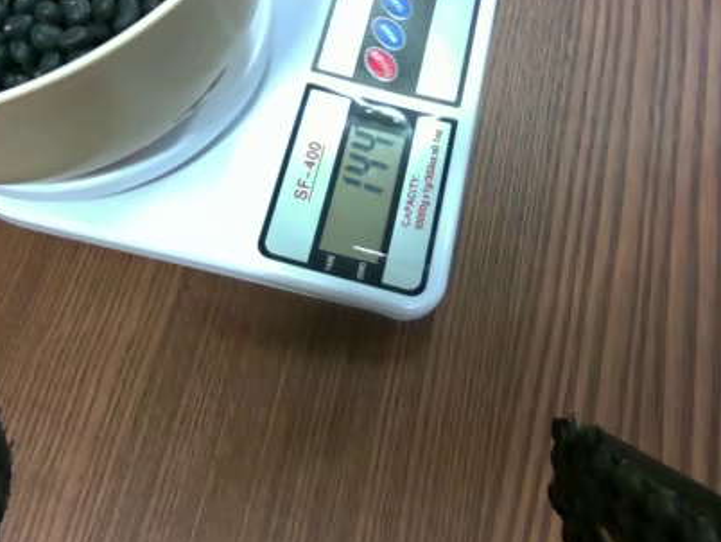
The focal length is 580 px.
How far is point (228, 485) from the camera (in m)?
0.19
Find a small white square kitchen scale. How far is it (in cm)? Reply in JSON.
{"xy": [295, 191], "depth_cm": 19.8}
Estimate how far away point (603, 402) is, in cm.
18.6
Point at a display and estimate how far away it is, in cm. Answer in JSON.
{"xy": [373, 144], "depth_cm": 20.5}
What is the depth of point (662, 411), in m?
0.18
